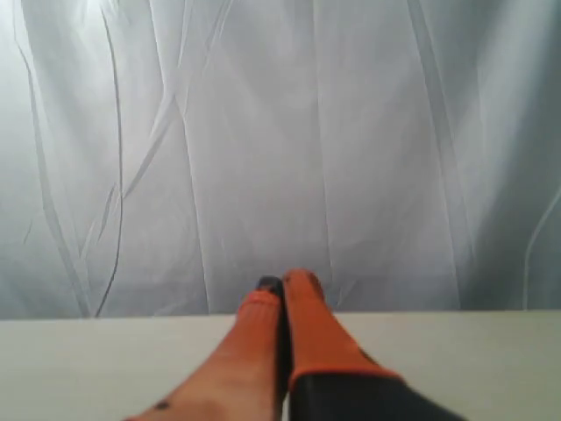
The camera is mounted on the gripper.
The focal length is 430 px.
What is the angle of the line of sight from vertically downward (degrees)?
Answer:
78 degrees.
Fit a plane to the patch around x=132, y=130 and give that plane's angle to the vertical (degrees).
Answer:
0 degrees.
